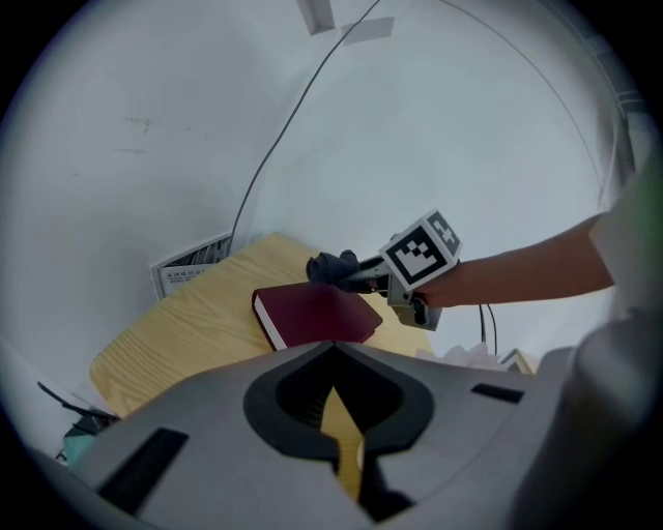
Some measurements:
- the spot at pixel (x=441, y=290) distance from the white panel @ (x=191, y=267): 54 cm.
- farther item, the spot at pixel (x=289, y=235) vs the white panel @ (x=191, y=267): The spot at pixel (x=289, y=235).
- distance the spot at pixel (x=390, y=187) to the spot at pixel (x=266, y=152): 45 cm.
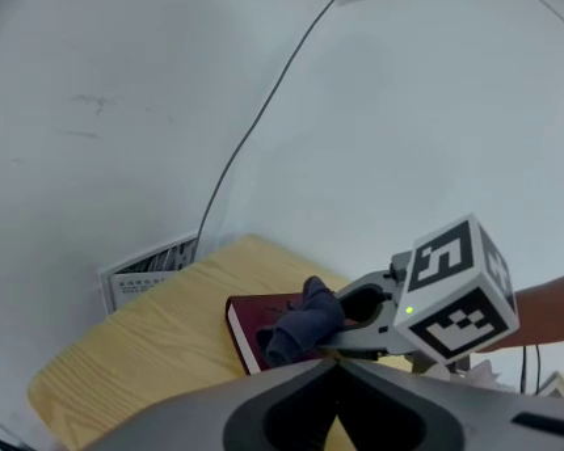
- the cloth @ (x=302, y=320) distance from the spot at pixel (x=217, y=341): 16 cm.
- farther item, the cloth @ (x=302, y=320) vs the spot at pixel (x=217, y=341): The spot at pixel (x=217, y=341).
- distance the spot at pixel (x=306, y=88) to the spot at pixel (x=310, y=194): 32 cm.
